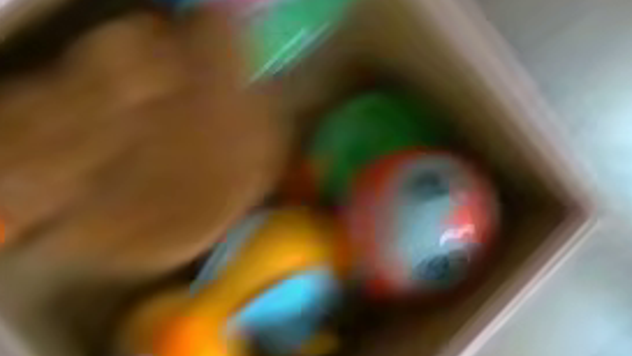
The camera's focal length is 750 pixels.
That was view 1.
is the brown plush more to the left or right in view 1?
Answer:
Left.
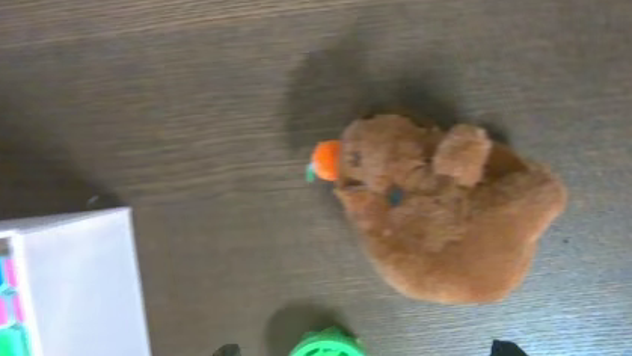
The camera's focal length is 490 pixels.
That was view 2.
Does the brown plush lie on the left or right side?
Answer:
Right.
